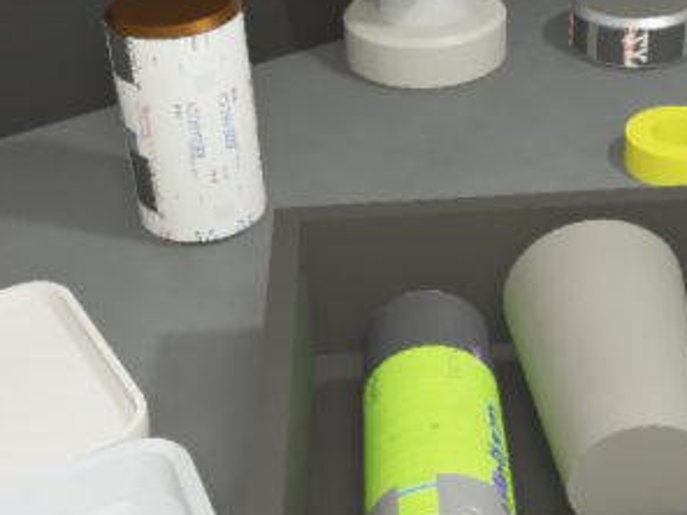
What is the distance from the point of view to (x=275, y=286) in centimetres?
49.6

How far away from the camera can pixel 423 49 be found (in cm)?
77.0

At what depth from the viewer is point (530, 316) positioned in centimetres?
49.1

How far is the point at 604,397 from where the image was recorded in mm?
435

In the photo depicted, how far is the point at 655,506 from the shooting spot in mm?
442

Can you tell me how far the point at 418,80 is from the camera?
78.2 cm

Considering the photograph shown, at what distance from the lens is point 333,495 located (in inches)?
19.75
